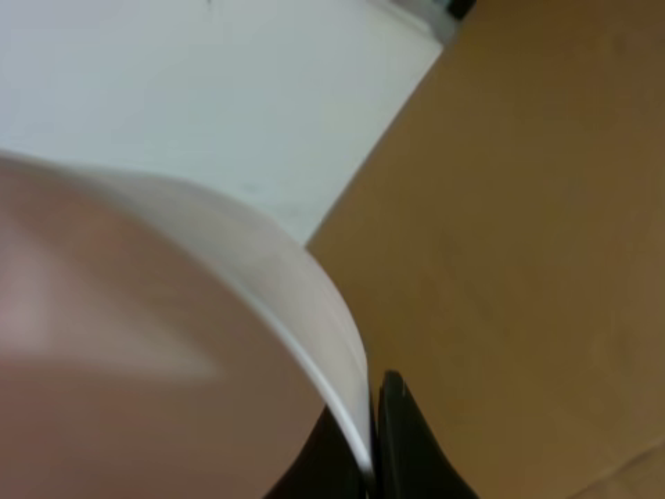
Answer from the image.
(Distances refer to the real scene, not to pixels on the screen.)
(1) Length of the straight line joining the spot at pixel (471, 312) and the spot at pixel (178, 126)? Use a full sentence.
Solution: Between the spot at pixel (471, 312) and the spot at pixel (178, 126), the distance is 326 mm.
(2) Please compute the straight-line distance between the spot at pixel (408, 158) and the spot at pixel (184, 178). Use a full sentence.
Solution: The 3D distance between the spot at pixel (408, 158) and the spot at pixel (184, 178) comes to 238 mm.
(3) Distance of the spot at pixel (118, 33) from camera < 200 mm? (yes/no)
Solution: No.
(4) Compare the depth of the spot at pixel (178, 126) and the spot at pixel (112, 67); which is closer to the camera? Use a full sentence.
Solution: Of the spot at pixel (112, 67) and the spot at pixel (178, 126), the one nearer the lens is the spot at pixel (112, 67).
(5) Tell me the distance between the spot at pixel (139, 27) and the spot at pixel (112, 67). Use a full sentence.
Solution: From the spot at pixel (139, 27) to the spot at pixel (112, 67) it is 28 mm.
